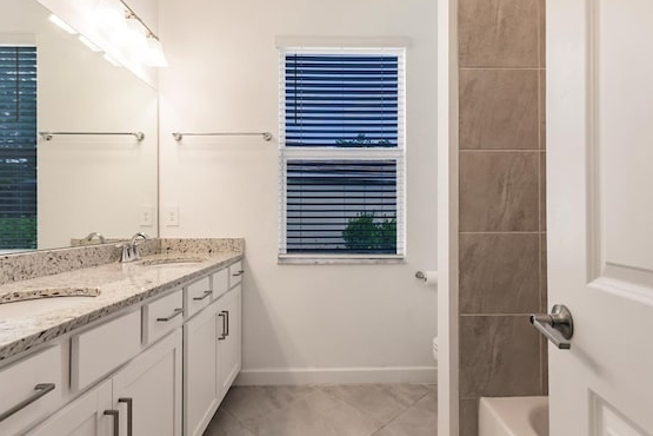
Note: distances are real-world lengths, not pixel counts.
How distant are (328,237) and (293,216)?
284 mm

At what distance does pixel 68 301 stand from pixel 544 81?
1.79 meters

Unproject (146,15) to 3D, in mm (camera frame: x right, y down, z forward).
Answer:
(-1128, -1272, 2222)

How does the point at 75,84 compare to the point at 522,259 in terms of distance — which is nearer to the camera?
the point at 522,259

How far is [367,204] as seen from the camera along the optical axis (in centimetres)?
236

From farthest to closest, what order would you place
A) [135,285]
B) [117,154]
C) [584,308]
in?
[117,154] > [135,285] > [584,308]

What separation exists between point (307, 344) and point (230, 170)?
1277 mm

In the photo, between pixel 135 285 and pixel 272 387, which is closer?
pixel 135 285

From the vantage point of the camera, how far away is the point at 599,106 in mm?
523

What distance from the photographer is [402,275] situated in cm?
229

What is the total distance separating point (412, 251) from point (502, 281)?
1.05 metres

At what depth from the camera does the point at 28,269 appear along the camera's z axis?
54.1 inches

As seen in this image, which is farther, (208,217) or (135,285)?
(208,217)

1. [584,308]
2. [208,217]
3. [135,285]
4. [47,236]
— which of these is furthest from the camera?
[208,217]

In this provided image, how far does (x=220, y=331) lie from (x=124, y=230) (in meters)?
0.84

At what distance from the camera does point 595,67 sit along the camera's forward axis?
53 cm

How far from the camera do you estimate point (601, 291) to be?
51 centimetres

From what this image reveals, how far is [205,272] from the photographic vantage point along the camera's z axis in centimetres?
162

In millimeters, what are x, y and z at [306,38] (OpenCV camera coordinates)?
(-129, -1205, 2313)

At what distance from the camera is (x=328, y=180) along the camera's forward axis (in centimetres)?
237

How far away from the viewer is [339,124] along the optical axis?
2.37 meters

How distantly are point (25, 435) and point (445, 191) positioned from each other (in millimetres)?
1304

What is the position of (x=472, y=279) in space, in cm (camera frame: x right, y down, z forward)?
(55, 23, 125)
